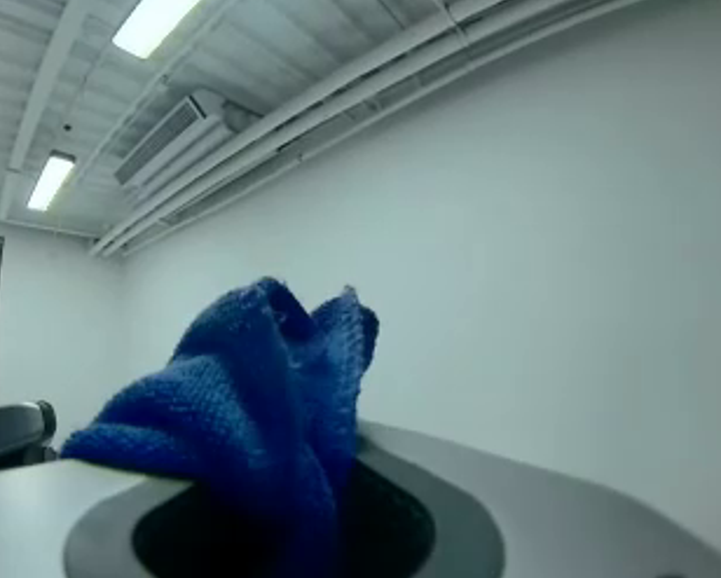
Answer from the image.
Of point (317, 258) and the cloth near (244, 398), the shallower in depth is the cloth near (244, 398).
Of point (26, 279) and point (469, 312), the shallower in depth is point (469, 312).
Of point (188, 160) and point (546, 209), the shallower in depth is point (546, 209).
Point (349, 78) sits 1.58 m from the camera.
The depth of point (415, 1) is 1.53 m.
